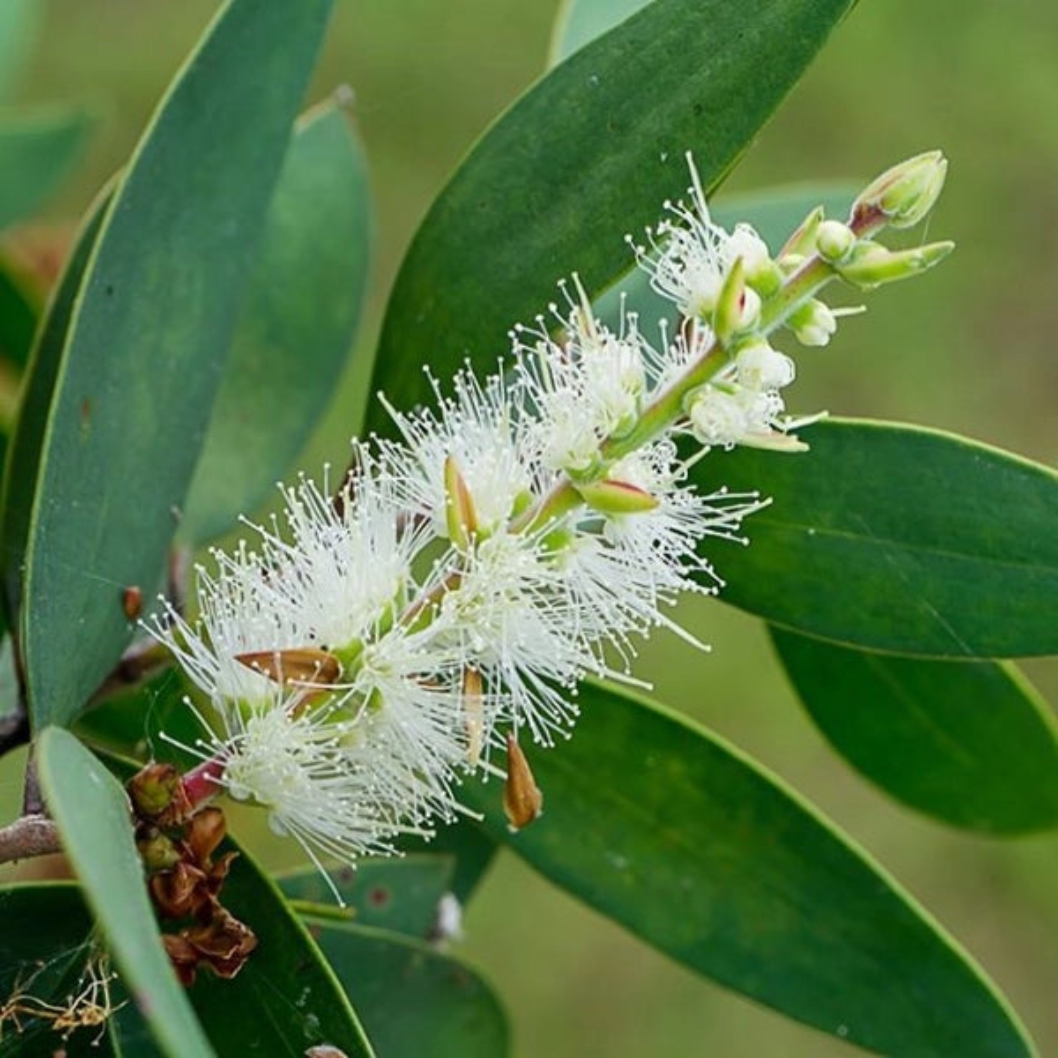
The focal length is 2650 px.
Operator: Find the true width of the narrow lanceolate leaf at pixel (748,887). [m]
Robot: 0.018 m
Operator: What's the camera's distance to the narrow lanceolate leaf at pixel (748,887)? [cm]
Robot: 24.8 cm
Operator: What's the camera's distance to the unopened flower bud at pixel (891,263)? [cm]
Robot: 19.7 cm
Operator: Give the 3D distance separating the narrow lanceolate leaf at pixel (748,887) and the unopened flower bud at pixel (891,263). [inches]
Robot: 2.9 in
